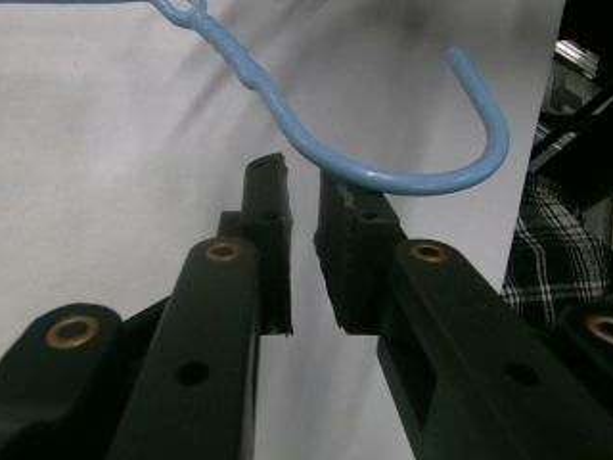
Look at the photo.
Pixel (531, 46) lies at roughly 247 millimeters from the camera.
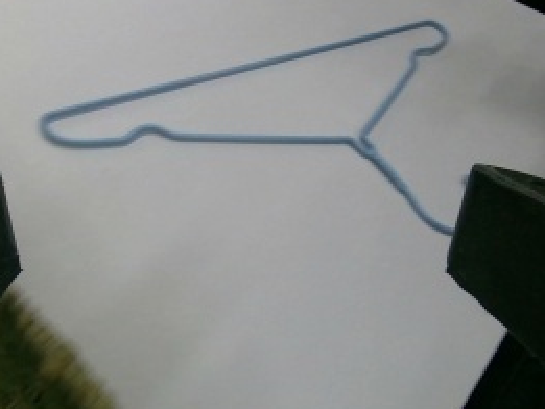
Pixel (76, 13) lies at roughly 360 millimeters from the camera.
